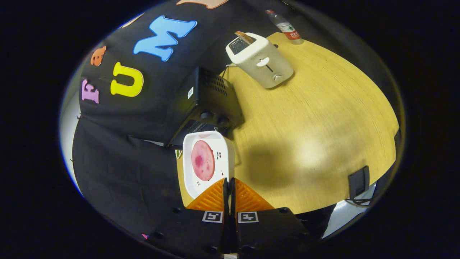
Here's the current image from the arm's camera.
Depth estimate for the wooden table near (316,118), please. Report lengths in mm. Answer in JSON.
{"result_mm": 225}
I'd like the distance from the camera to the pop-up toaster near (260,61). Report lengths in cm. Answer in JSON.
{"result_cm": 23.0}
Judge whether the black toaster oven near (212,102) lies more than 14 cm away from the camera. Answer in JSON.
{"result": true}
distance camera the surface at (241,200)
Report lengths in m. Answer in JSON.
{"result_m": 0.089}
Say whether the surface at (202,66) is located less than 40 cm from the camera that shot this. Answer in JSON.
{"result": false}
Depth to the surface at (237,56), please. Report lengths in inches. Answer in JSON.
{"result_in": 9.6}
